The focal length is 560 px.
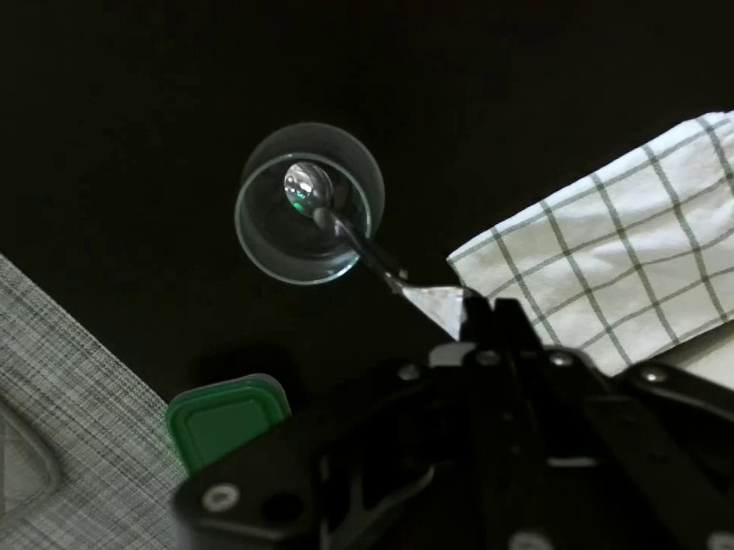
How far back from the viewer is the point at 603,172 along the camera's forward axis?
1.270 feet

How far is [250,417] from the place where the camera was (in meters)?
0.418

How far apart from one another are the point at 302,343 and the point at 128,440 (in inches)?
6.53

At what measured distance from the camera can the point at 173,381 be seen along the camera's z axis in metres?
0.446

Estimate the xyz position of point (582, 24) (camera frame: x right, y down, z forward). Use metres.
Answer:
(0.141, -0.164, 0.361)

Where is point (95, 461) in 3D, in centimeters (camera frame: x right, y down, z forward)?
(-22.2, 15.3, 46.8)

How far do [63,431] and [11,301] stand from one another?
0.372 ft

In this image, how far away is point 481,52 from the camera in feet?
1.202

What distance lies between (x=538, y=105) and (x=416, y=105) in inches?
3.28

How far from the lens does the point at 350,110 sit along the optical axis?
378mm

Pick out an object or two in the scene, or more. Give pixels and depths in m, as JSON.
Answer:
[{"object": "spoon", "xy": [306, 187], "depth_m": 0.357}, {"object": "checked cloth", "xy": [621, 237], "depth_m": 0.392}]

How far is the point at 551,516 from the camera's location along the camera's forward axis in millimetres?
72

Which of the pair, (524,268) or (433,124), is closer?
(433,124)

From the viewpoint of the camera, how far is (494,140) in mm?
386

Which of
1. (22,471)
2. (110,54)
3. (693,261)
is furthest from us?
(22,471)

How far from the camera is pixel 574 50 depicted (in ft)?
1.202

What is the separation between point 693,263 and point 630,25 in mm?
170

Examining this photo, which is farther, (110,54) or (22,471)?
(22,471)
